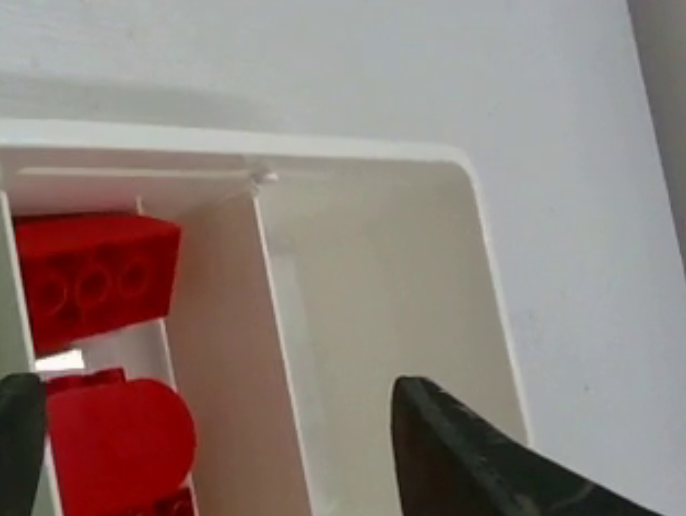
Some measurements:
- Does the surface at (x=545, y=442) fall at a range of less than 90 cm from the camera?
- yep
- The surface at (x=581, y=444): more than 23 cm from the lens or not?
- yep
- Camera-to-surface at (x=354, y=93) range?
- about 43.7 cm
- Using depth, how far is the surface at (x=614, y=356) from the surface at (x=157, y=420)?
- about 38.4 cm
